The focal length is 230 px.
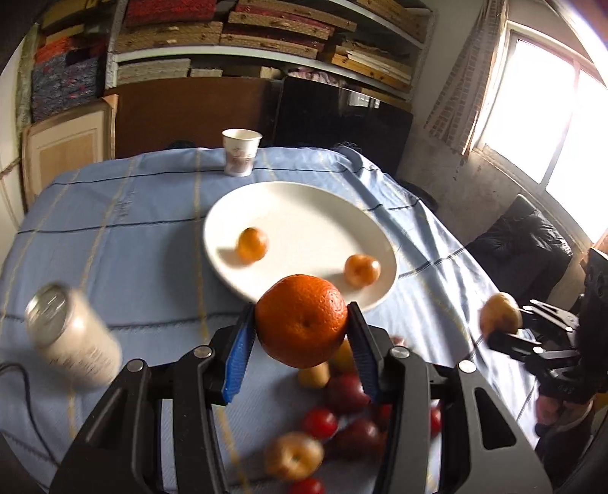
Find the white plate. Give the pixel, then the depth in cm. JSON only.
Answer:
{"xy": [304, 212], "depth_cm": 38.1}

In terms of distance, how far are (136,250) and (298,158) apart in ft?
1.432

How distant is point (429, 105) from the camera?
1.216 metres

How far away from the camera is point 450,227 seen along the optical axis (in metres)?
1.348

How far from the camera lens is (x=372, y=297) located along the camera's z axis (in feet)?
0.840

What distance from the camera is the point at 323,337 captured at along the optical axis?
10.0 centimetres

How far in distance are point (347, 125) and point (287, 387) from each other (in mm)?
1382

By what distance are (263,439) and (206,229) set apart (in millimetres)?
224

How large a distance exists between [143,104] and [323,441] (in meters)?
1.331

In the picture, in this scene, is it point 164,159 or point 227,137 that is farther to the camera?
point 164,159

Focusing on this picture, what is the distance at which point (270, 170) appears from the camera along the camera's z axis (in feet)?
1.597

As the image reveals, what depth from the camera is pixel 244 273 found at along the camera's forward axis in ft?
0.851

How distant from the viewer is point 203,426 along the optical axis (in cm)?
4.4

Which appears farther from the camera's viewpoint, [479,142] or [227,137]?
[479,142]

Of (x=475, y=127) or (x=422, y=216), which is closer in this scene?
(x=422, y=216)

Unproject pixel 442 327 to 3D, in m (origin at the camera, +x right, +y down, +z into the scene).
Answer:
(0.199, 0.108, 0.273)

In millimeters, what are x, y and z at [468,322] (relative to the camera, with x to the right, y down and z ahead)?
(265, 113, 287)

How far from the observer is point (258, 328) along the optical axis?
0.109m

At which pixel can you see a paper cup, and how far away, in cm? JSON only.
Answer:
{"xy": [240, 151], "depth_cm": 39.8}

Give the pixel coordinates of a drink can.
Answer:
(72, 342)
